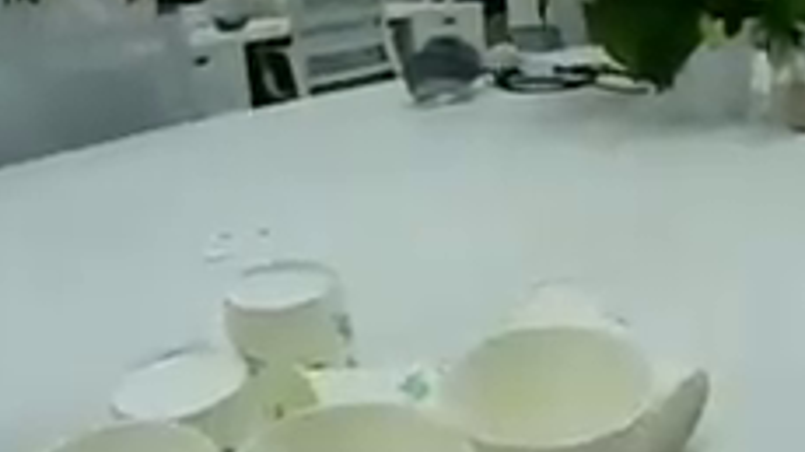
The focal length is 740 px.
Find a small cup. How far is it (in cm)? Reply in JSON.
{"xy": [281, 306], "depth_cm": 30.3}
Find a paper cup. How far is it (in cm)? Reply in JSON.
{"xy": [554, 397], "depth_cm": 25.0}
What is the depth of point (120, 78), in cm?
109.7
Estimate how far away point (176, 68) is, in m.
1.148
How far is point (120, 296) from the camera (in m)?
0.521
